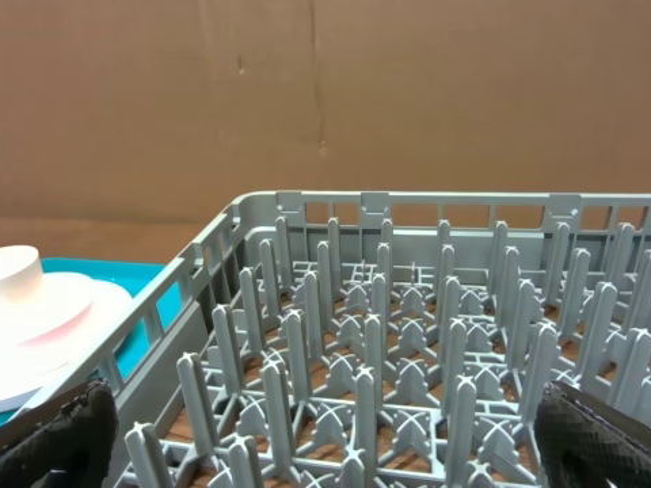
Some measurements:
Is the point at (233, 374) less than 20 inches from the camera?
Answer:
yes
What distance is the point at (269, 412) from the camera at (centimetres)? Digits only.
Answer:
26.3
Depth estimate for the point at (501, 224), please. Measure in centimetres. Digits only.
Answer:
42.3
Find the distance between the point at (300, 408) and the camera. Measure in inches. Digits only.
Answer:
12.4
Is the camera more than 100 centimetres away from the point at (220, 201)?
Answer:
no
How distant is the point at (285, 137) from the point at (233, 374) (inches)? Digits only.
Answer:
14.3
